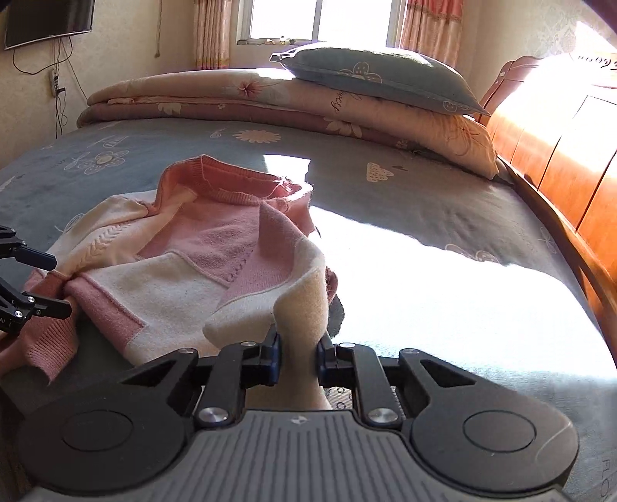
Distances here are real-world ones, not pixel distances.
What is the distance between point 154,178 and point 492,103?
1.590 m

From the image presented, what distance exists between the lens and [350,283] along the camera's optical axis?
36.7 centimetres

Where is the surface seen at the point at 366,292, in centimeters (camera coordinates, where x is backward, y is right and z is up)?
(-35.6, 8.6, -3.4)

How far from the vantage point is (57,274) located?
0.247 metres

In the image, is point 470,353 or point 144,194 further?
point 144,194

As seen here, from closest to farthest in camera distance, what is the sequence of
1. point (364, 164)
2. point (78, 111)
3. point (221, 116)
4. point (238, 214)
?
point (238, 214)
point (364, 164)
point (221, 116)
point (78, 111)

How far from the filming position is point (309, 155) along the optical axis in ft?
2.396

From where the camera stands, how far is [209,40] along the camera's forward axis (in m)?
1.941

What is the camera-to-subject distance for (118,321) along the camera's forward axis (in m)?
0.239

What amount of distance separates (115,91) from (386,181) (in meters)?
1.370

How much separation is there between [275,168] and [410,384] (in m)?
0.620

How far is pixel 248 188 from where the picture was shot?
20.55 inches

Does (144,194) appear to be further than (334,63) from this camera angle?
No

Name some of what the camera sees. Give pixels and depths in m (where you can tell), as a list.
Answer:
- sheet (443,301): 0.352 m
- wall-mounted screen (46,19)

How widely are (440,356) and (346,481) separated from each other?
0.293m

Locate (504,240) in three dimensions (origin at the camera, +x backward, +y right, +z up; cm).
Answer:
(-50.0, 44.0, 5.4)

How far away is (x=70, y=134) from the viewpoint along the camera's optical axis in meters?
0.963

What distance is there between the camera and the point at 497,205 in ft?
2.117
